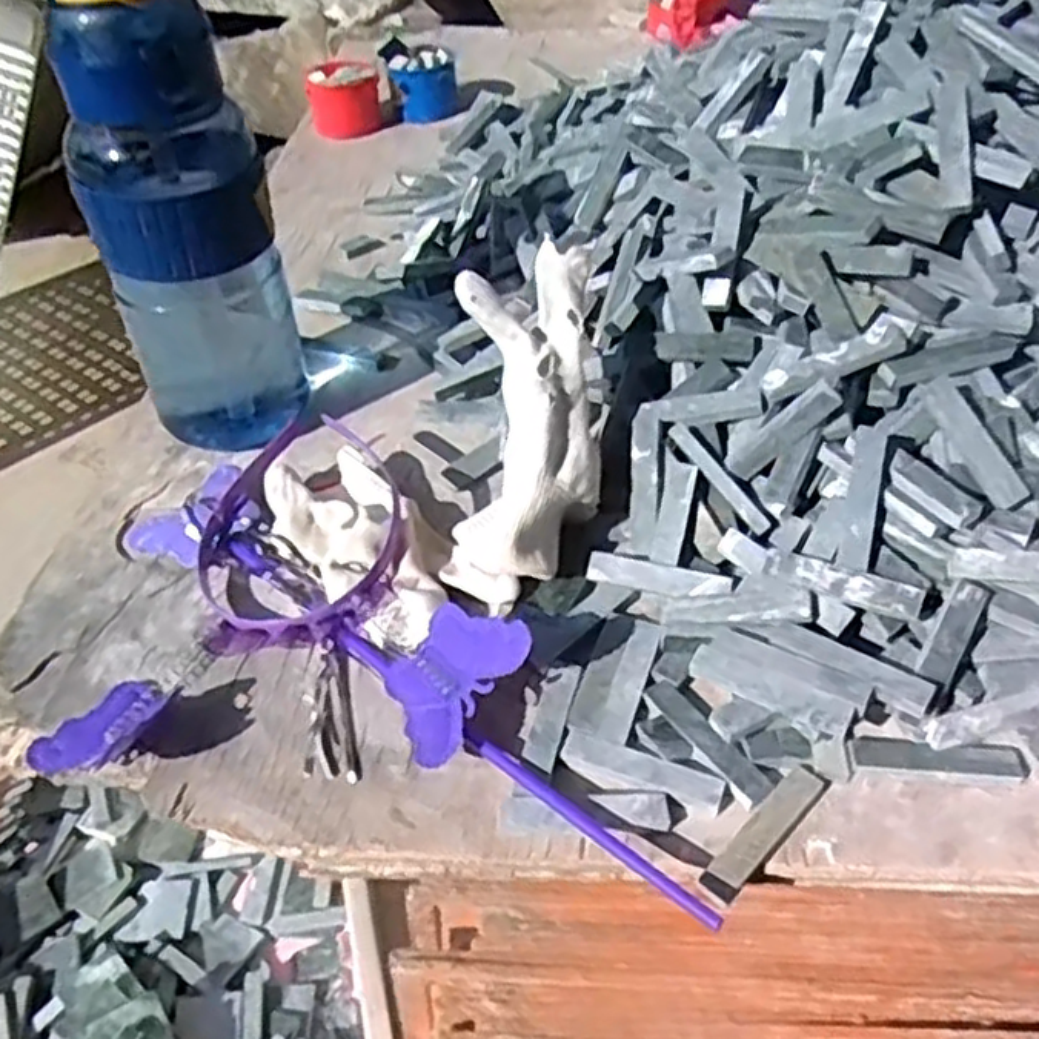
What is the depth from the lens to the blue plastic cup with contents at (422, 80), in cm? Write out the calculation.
Opposite edges: (423, 45), (422, 124)
True size parallel to the image plane ≈ 6.9 cm
Size in pixels = √((423 − 422)² + (124 − 45)²) = 79 px
Focal length ≈ 990 px
Depth = focal length × true size ÷ size in pixels = 990 × 6.9 ÷ 79 = 86.5 cm
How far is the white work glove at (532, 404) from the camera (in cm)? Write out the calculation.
Opposite edges: (546, 237), (529, 578)
True size parallel to the image plane ≈ 15.3 cm
Size in pixels = √((546 − 529)² + (578 − 237)²) = 341 px
Depth = focal length × true size ÷ size in pixels = 990 × 15.3 ÷ 341 = 44.4 cm
